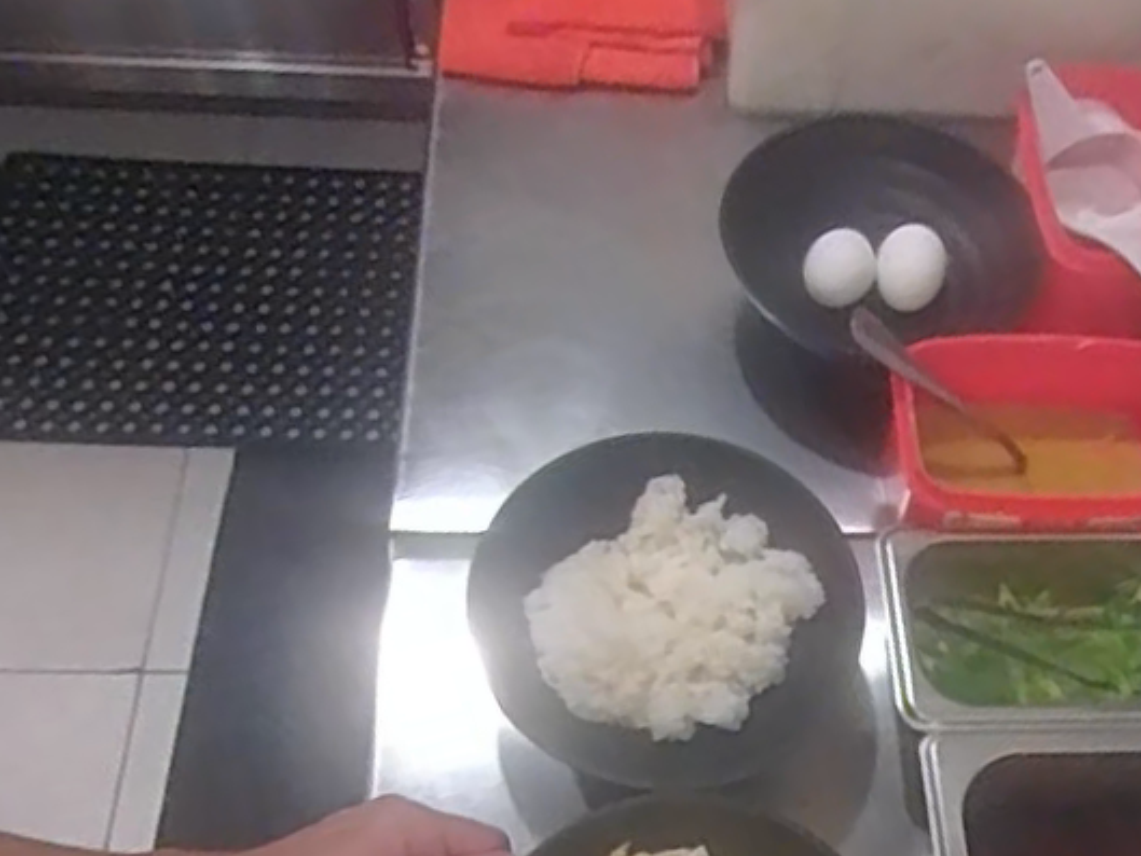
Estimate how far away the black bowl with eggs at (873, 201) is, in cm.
73.7
